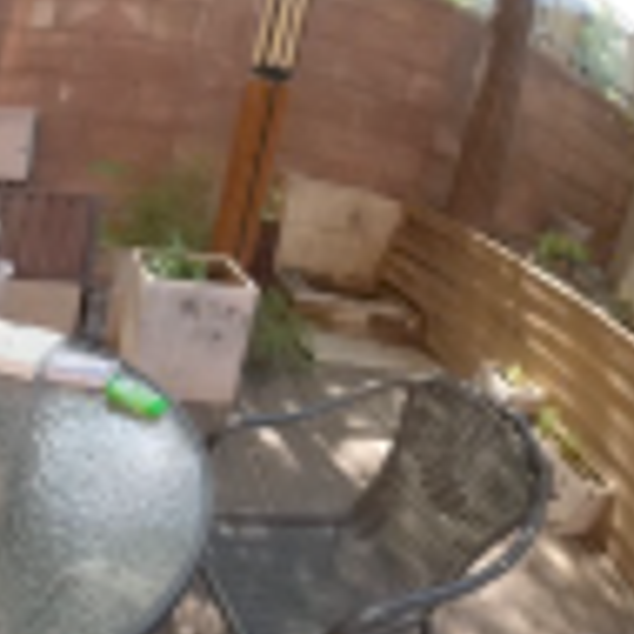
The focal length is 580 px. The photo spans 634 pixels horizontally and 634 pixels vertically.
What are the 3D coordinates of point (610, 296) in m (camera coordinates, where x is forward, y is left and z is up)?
(3.720, -2.064, 0.269)

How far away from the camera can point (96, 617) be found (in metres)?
0.455

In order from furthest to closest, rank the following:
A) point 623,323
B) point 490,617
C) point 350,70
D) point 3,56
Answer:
point 350,70 → point 623,323 → point 3,56 → point 490,617

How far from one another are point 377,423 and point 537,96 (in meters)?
3.411

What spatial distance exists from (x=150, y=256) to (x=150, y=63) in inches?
70.52

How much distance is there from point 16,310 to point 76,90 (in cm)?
173.4

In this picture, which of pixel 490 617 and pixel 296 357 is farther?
pixel 296 357

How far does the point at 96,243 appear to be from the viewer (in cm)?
153.0

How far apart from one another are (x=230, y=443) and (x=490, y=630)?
3.779 ft

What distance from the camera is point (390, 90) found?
395.3 cm

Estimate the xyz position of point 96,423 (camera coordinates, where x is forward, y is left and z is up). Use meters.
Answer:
(0.742, 0.297, -0.138)

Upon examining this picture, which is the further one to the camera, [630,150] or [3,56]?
[630,150]

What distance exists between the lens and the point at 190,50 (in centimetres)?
339.8

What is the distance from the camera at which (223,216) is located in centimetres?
268.0

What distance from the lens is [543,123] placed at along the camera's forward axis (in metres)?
4.523

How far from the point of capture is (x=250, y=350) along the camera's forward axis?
2961 millimetres

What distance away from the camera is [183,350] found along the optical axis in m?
2.193

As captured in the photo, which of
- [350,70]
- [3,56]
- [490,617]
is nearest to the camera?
[490,617]

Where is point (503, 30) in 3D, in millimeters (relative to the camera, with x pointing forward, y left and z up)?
(3387, -1325, 1994)

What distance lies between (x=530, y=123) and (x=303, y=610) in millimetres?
4562

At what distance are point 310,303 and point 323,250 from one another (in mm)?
677

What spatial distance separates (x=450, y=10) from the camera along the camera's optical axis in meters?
3.840

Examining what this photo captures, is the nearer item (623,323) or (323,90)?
(623,323)
